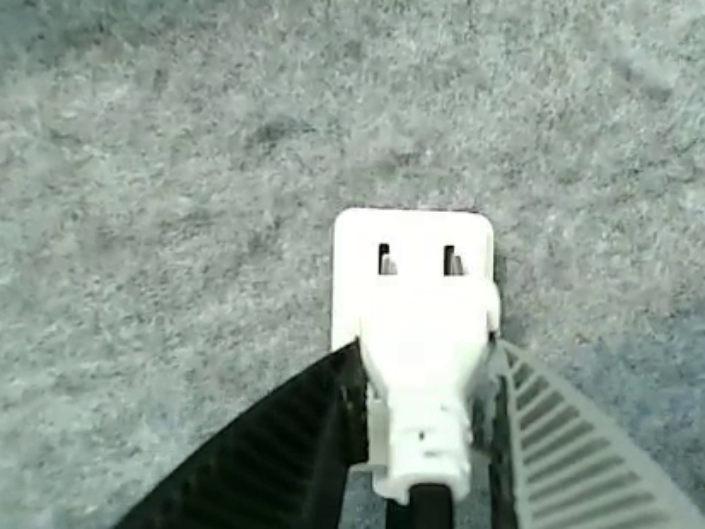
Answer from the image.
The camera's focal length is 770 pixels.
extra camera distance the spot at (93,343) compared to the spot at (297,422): 4.6cm.
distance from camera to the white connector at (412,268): 15.1cm.
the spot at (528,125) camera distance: 15.9cm.
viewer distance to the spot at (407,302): 13.4cm.
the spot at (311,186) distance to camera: 15.7cm.
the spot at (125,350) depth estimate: 15.9cm.
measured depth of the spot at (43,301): 15.6cm.
